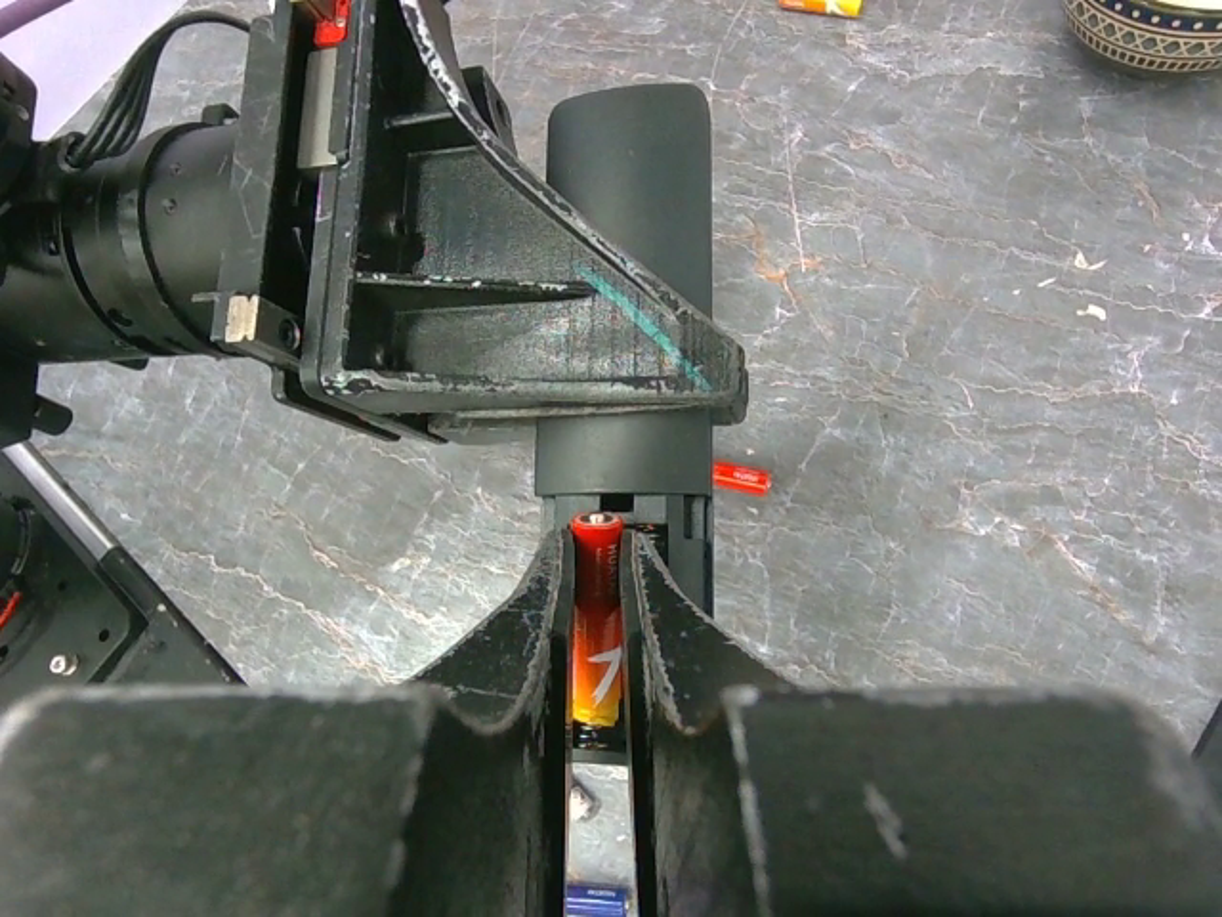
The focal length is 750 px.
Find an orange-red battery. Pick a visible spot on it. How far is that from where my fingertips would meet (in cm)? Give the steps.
Where the fingertips would meet: pixel (596, 551), depth ≈ 14.9 cm
Orange-red battery: pixel (596, 530), depth ≈ 14.3 cm
Forward = object depth − fingertip depth = 14.3 − 14.9 = -0.6 cm
Right of the fingertips ≈ 0.0 cm
Down from the fingertips ≈ -0.5 cm
Distance = √(forward² + right² + down²) = √((-0.6)² + 0.0² + (-0.5)²) = 0.8 cm
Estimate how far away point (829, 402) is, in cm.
32.2
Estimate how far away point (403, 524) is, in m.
0.346
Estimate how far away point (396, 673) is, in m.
0.322
